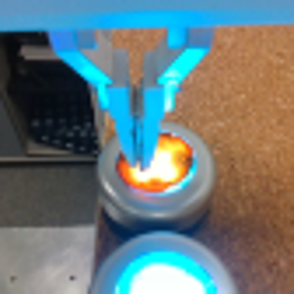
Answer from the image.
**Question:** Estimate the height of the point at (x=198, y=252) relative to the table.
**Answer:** It's 0.039m up.

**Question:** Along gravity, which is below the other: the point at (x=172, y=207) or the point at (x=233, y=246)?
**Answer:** The point at (x=233, y=246) is lower.

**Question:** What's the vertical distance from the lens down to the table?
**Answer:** The camera is at 0.200m.

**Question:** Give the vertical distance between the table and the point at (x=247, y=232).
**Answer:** Its height is 0.000m.

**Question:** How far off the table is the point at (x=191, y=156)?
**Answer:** It's 0.040m up.

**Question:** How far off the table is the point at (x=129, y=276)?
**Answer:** Its height is 0.040m.

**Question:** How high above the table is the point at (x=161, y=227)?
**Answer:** It's 0.024m up.

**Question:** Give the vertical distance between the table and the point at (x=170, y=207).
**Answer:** Its height is 0.035m.

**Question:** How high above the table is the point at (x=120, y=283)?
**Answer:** Its height is 0.040m.

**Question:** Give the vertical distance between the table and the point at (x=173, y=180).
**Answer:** Its height is 0.039m.

